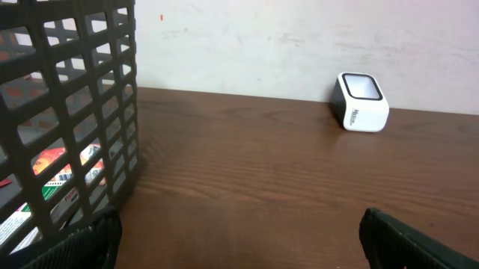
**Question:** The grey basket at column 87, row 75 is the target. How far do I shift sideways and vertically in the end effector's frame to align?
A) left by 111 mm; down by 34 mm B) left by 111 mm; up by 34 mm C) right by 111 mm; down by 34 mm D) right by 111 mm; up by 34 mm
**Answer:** B)

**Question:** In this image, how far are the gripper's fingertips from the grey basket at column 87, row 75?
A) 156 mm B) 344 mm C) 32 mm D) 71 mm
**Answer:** A)

